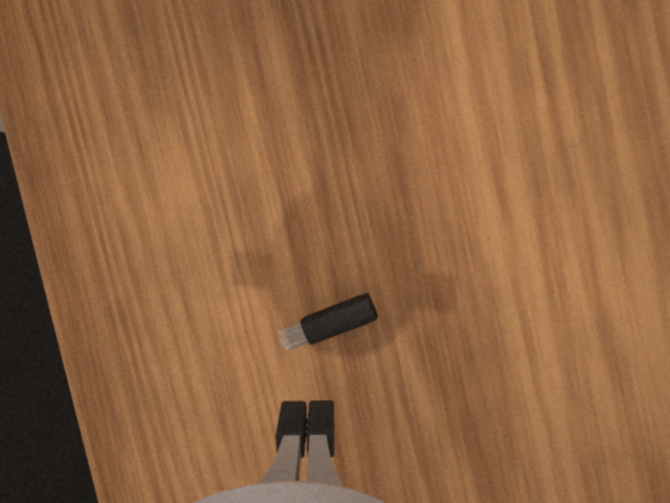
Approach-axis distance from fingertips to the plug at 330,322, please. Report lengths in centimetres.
roughly 5.8 centimetres
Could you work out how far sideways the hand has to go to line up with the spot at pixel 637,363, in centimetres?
15.6 centimetres right
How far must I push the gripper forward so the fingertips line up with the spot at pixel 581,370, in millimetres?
roughly 37 millimetres
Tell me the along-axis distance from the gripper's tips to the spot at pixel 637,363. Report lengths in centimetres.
roughly 3.3 centimetres
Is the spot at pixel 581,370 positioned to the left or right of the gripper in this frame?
right
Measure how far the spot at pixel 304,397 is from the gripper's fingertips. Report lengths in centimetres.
roughly 7.7 centimetres
